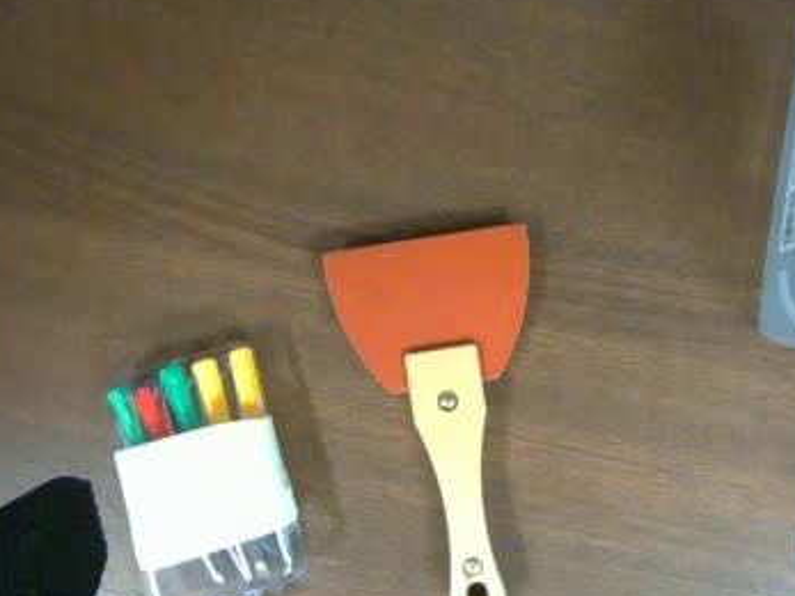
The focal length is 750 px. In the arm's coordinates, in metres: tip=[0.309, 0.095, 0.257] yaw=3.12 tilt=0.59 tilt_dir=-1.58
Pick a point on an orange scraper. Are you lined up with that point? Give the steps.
Orange scraper: at (427, 294)
Going straight down, the gripper lands at: (460, 398)
Offset right in the picture ~ -0.016 m
Offset up in the picture ~ 0.049 m
Picture right, in the arm's axes = (cos(yaw), sin(yaw)) = (cos(3.12), sin(3.12)) = (-1.000, 0.022)
Picture up, in the arm's axes = (-sin(yaw), cos(yaw)) = (-0.022, -1.000)
Move = offset right * picture right + offset up * picture up = -0.016 * (-1.000, 0.022) + 0.049 * (-0.022, -1.000) = (0.015, -0.049) m
Target = tip + move = (0.309, 0.095) + (0.015, -0.049) = (0.324, 0.046) m
Distance to move = sqrt(0.015**2 + (-0.049)**2) = 0.051 m
Lined up (within 0.02 m)? 0.051 >= 0.02, so no
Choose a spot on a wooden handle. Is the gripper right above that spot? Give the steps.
Wooden handle: at (443, 372)
Going straight down, the gripper lands at: (460, 398)
Offset right in the picture ~ -0.008 m
Offset up in the picture ~ 0.012 m
Picture right, in the arm's axes = (cos(yaw), sin(yaw)) = (cos(3.12), sin(3.12)) = (-1.000, 0.022)
Picture up, in the arm's axes = (-sin(yaw), cos(yaw)) = (-0.022, -1.000)
Move = offset right * picture right + offset up * picture up = -0.008 * (-1.000, 0.022) + 0.012 * (-0.022, -1.000) = (0.008, -0.012) m
Target = tip + move = (0.309, 0.095) + (0.008, -0.012) = (0.317, 0.083) m
Distance to move = sqrt(0.008**2 + (-0.012)**2) = 0.014 m
Lined up (within 0.02 m)? 0.014 < 0.02, so yes
